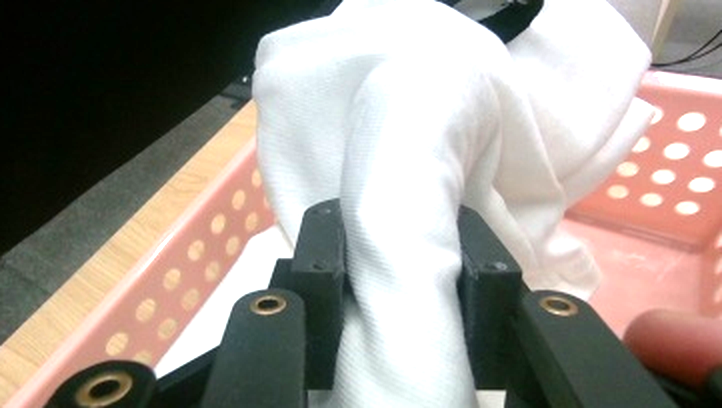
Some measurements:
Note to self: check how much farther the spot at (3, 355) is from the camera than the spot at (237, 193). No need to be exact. Around 5 cm
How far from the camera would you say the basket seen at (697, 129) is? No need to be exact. Around 19 cm
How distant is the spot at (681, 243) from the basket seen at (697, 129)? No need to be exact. Around 6 cm
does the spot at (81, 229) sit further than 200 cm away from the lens No
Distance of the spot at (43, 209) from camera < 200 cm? Yes
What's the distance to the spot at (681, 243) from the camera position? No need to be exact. Around 22 cm
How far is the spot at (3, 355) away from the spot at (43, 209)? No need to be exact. Around 110 cm
